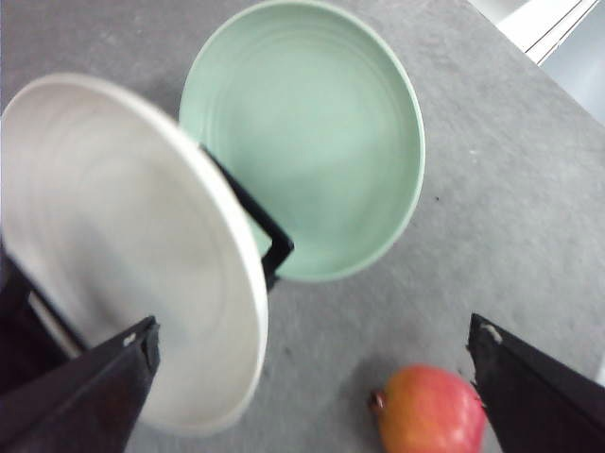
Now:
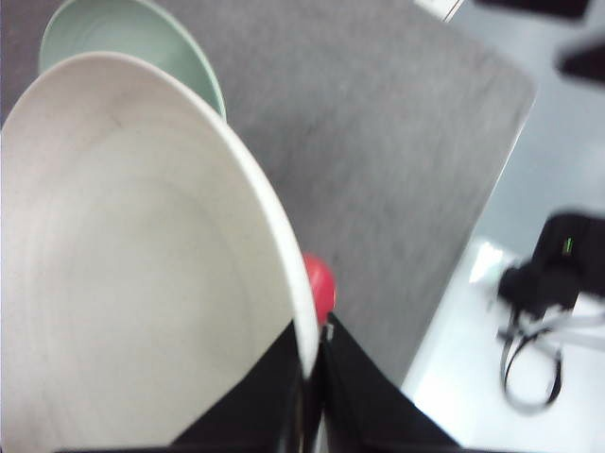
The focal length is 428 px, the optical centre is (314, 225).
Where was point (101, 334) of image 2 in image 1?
out of view
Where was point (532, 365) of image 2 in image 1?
out of view
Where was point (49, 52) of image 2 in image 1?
[204, 66]
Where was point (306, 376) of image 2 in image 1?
on the gripper
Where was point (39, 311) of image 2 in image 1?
out of view
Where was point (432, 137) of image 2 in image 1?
[562, 229]
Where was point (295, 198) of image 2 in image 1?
[419, 277]
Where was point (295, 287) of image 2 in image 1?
moved
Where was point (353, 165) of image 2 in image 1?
[481, 247]
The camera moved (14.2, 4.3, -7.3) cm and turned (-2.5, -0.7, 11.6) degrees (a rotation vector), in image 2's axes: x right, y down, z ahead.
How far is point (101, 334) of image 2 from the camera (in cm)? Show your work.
Match in image 1: out of view, so can't triangulate
Depth ≈ 19.1 cm
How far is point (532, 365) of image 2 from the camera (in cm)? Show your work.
Match in image 1: out of view, so can't triangulate
Depth ≈ 48.0 cm
